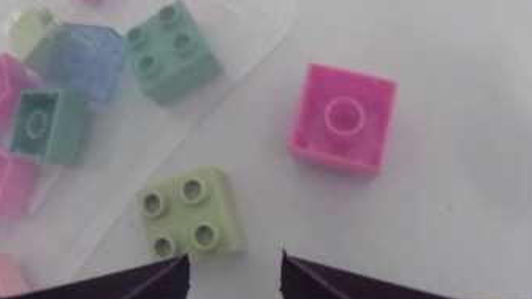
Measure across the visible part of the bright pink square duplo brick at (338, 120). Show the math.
True size ≈ 3.1 cm
Edge pixels: (296, 111), (386, 131)
Size in pixels = √((386 − 296)² + (131 − 111)²) = 92 px
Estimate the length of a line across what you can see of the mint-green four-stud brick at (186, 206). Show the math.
True size ≈ 3.0 cm
Edge pixels: (179, 175), (200, 260)
Size in pixels = √((200 − 179)² + (260 − 175)²) = 88 px
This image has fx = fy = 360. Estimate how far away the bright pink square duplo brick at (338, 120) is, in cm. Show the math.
Distance = focal length × true size ÷ size in pixels = 360 × 3.1 ÷ 92 = 12.1 cm
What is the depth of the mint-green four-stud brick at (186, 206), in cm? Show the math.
Distance = focal length × true size ÷ size in pixels = 360 × 3.0 ÷ 88 = 12.3 cm
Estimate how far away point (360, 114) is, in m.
0.112
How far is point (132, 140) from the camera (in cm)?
15.7
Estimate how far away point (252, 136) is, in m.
0.142
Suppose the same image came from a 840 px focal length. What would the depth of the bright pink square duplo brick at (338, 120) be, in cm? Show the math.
Distance = focal length × true size ÷ size in pixels = 840 × 3.1 ÷ 92 = 28.3 cm
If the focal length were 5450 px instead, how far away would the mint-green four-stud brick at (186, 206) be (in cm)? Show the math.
Distance = focal length × true size ÷ size in pixels = 5450 × 3.0 ÷ 88 = 185.8 cm
